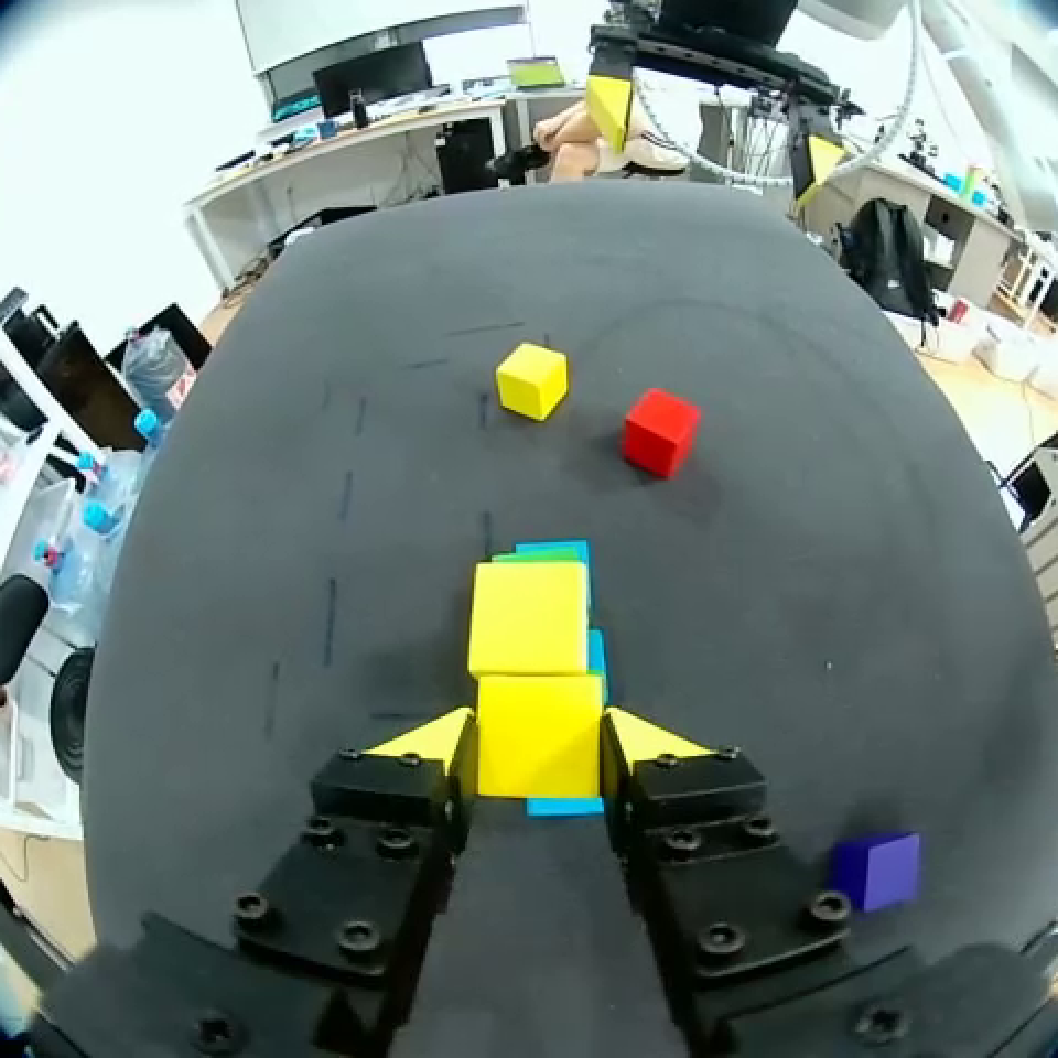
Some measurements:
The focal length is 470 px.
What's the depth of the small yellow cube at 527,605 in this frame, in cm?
12.1 cm
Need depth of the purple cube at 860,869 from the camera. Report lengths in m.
0.117 m
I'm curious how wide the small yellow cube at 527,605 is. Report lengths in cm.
3.0 cm
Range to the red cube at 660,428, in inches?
8.9 in
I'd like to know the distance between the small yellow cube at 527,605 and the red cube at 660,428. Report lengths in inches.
5.6 in
